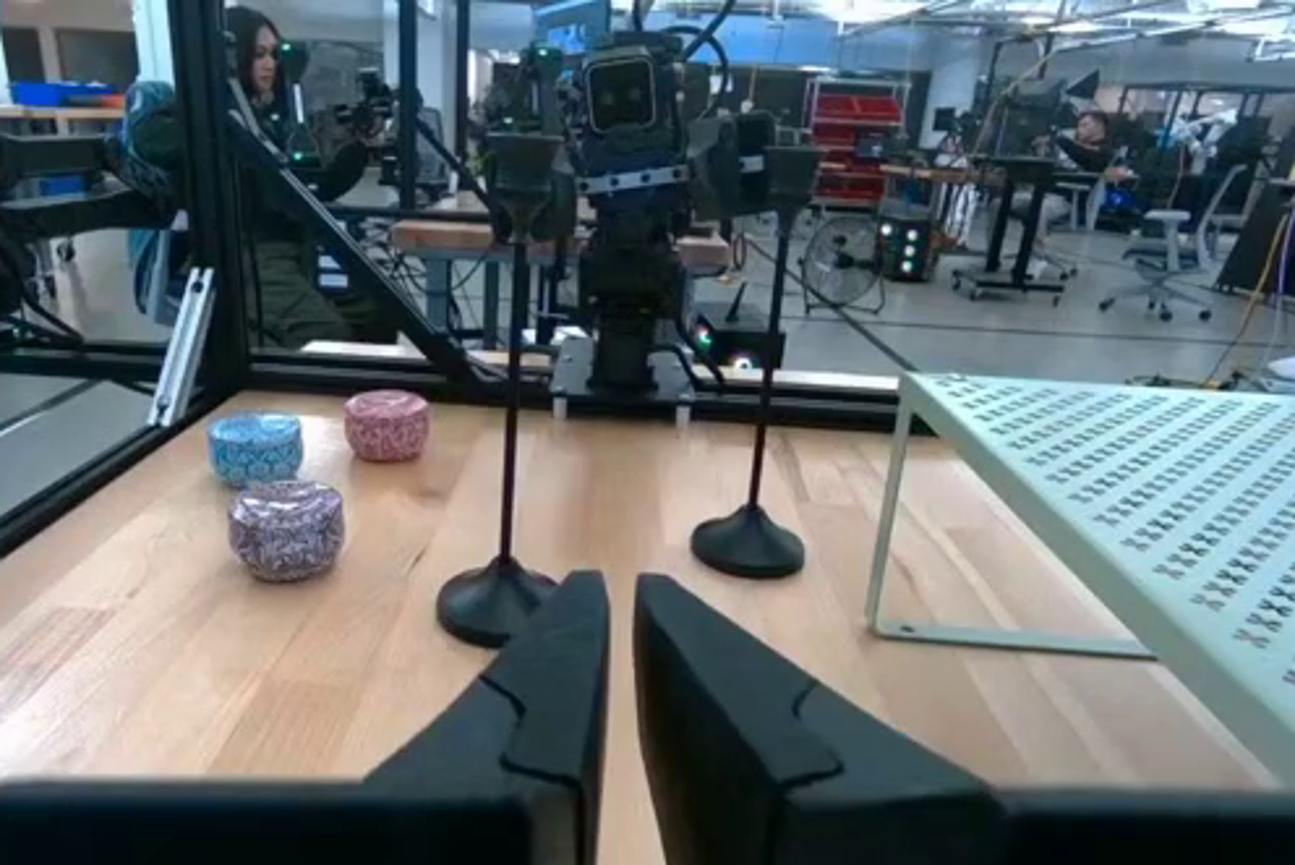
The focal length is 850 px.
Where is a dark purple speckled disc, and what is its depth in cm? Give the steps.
Position in the image: (285, 510)
Opposite edges: (231, 531), (343, 531)
Size in the image = 343 - 231 = 112 px
Real size ≈ 5.8 cm
Distance = focal length · real size / size in the image = 850 · 5.8 / 112 = 44.0 cm
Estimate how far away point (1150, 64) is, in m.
4.59
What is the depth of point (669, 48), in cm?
54.6
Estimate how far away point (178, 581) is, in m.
0.46
